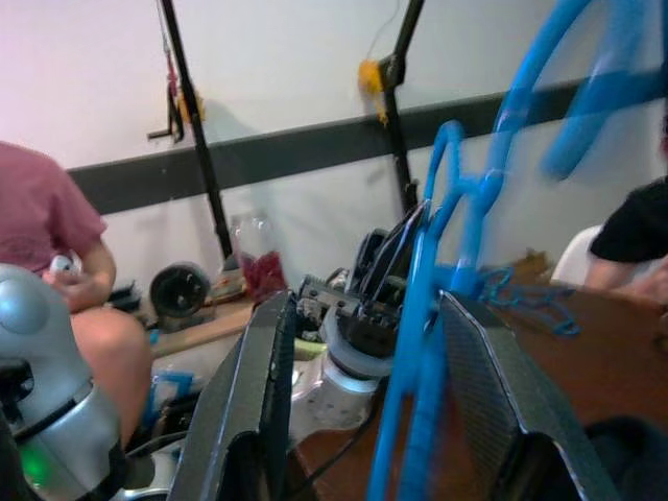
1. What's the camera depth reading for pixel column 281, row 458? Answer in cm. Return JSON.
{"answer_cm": 7.6}
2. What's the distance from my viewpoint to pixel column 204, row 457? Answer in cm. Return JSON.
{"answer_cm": 6.4}
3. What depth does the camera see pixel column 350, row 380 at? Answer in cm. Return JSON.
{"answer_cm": 31.9}
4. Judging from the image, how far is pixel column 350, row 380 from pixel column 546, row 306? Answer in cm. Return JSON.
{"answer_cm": 61.9}
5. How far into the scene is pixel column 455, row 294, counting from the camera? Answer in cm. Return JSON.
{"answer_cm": 10.8}
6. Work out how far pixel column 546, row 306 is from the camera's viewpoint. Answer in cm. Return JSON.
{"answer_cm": 80.0}
